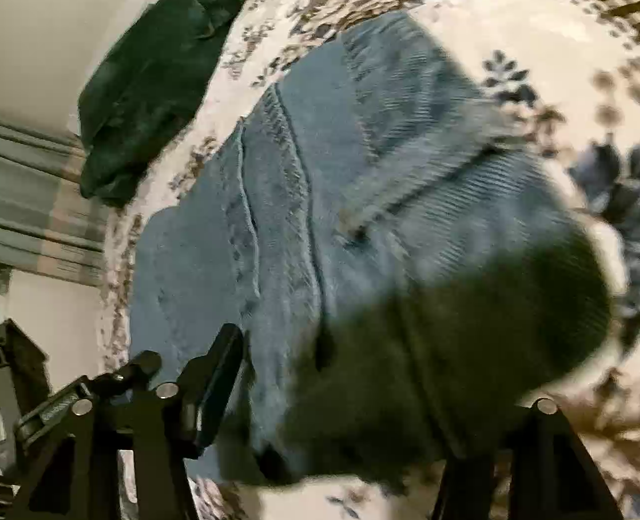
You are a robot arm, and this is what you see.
the point at (220, 381) depth estimate - 8.4 centimetres
depth of the point at (175, 50) - 80.8 centimetres
3D dist the point at (175, 50) to the point at (63, 243) - 109.0 centimetres
estimated depth of the point at (63, 243) - 113.4 centimetres
